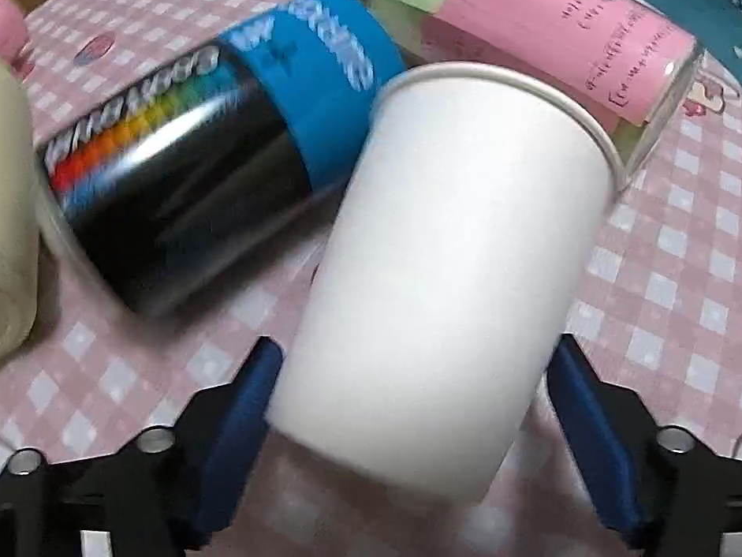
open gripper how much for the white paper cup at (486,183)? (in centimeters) I'd say 5.5 cm.
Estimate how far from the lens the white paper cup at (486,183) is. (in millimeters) Around 95 mm.
